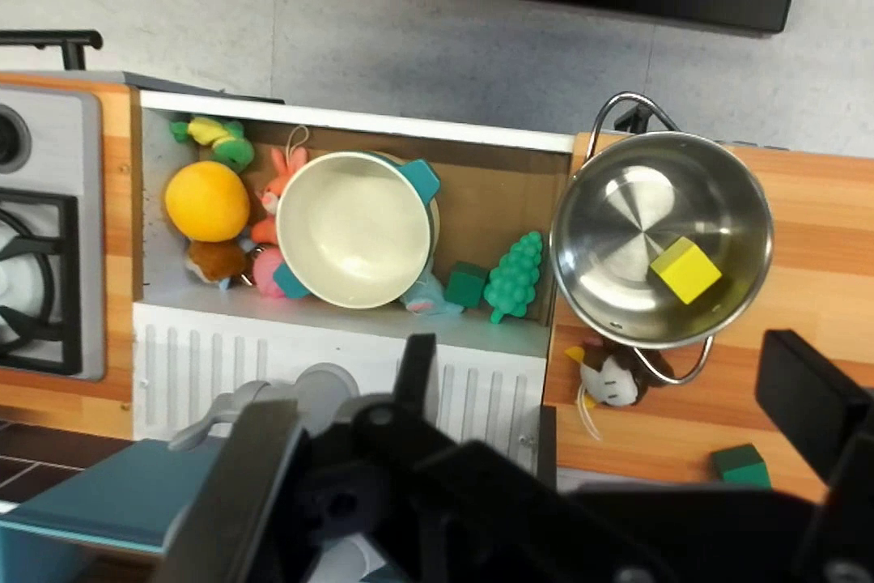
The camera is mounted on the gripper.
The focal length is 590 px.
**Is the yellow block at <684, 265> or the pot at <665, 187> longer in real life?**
pot

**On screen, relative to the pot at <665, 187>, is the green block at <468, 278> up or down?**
down

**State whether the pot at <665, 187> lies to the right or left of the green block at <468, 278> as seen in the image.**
right

